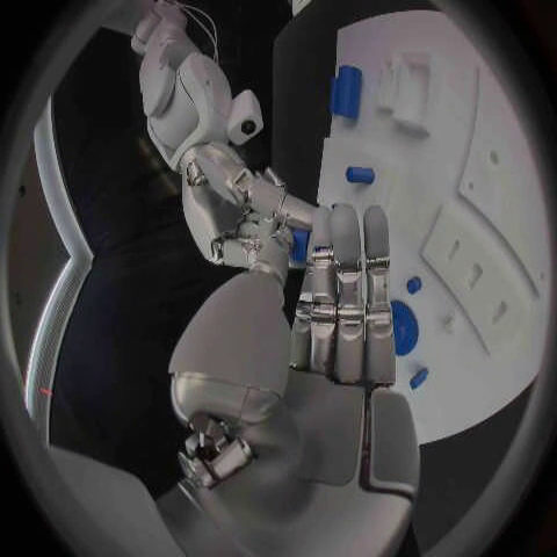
### Is the spot at (295, 158) less than 0.25 metres out from the lens?
No

### From the camera's point of view, is the spot at (173, 257) or the spot at (327, 124) farther away? Answer in a sentence.
Of the spot at (327, 124) and the spot at (173, 257), the one farther from the camera is the spot at (173, 257).

### How far back is the spot at (199, 274) relative to the spot at (318, 134), as seen by the camera? A rough figure will do. Answer in a sentence.
The extra depth of the spot at (199, 274) over the spot at (318, 134) is 0.57 metres.

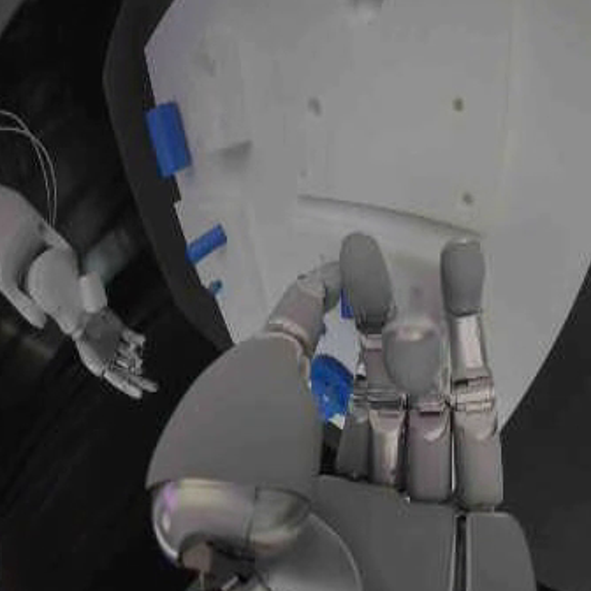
### Is the spot at (331, 167) less than 0.2 metres out from the lens?
Yes

### From the camera's point of view, is the spot at (498, 322) or the spot at (245, 215) farther away? Answer in a sentence.
Of the spot at (245, 215) and the spot at (498, 322), the one farther from the camera is the spot at (245, 215).

### How far back is the spot at (264, 203) relative to the spot at (456, 210), as seen by the camera? A rough figure will do. Answer in a sentence.
The extra depth of the spot at (264, 203) over the spot at (456, 210) is 0.10 metres.

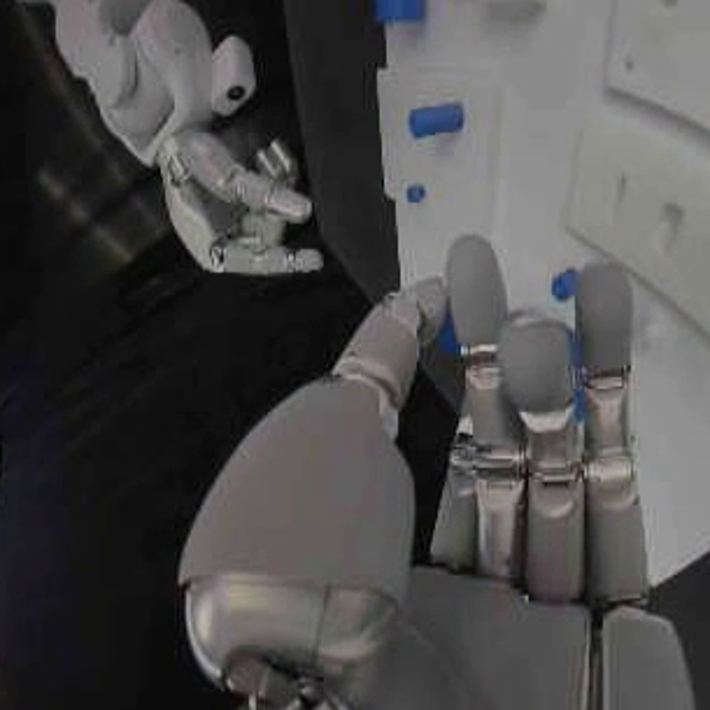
### Is the spot at (448, 117) less than 0.43 metres out from the lens?
Yes

### From the camera's point of view, is the spot at (175, 368) or the spot at (585, 71) farther away? Answer in a sentence.
Of the spot at (585, 71) and the spot at (175, 368), the one farther from the camera is the spot at (175, 368).

### How far back is the spot at (396, 80) relative to the spot at (671, 303), as seen by the camera? A rough figure will do. Answer in a sentence.
The extra depth of the spot at (396, 80) over the spot at (671, 303) is 0.13 metres.

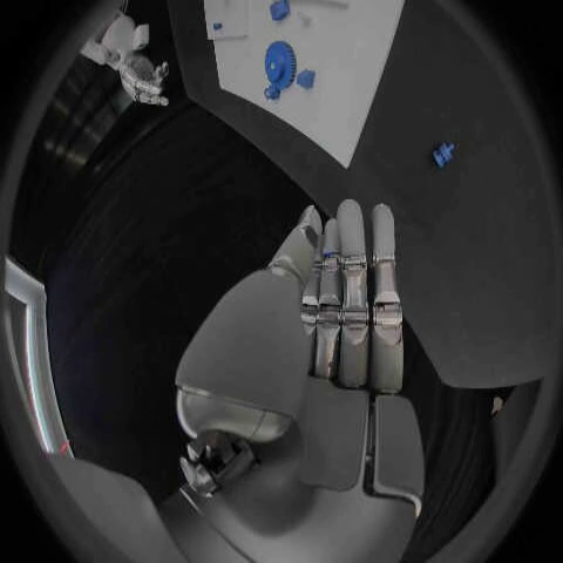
### Is the spot at (286, 164) less than 0.7 metres out from the lens?
Yes

### From the camera's point of view, is the spot at (165, 149) or the spot at (321, 114) farther away? Answer in a sentence.
Of the spot at (321, 114) and the spot at (165, 149), the one farther from the camera is the spot at (165, 149).

